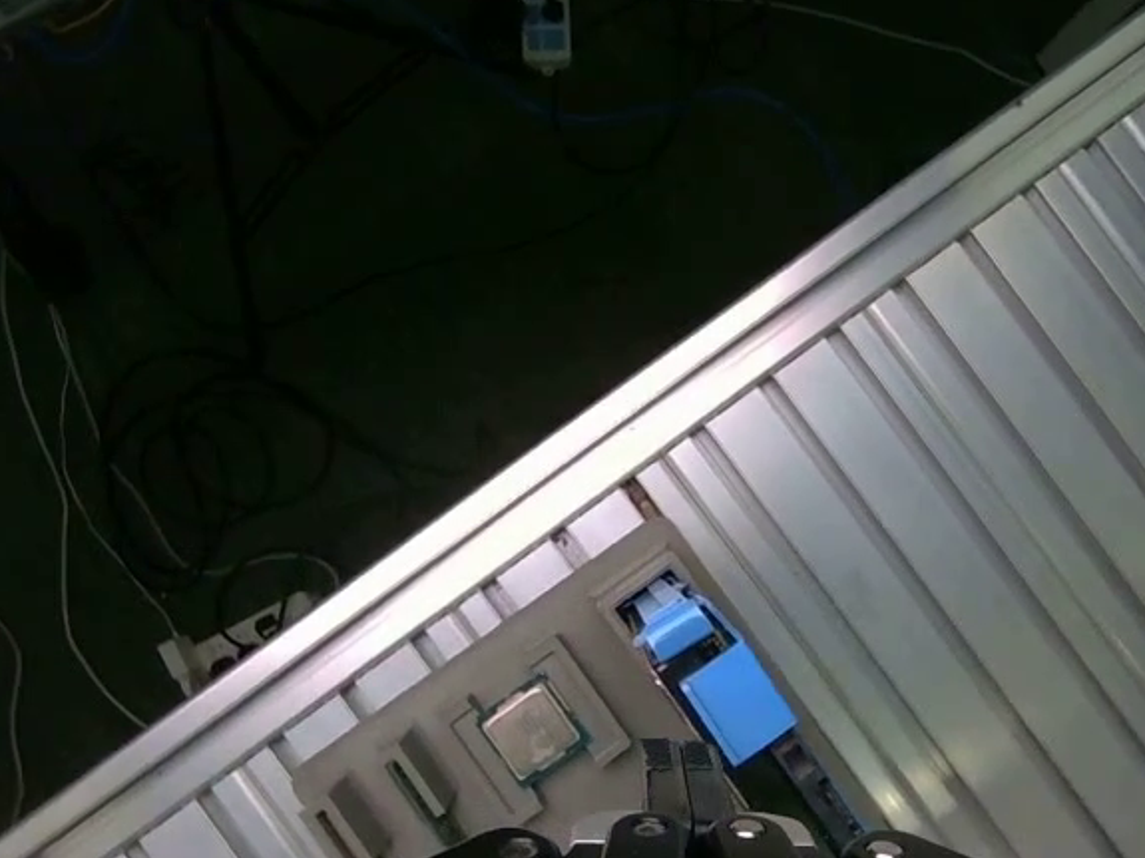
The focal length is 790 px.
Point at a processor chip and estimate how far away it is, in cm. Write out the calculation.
Location: (532, 731)
Opposite edges: (508, 697), (554, 765)
Size in pixels = sqrt((554 - 508)^2 + (765 - 697)^2) = 82 px
True size: about 3.6 cm
Depth = focal length * true size / size in pixels = 790 * 3.6 / 82 = 34.7 cm
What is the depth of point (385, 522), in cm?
117.8
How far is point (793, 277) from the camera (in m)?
0.371
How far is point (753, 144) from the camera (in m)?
1.219
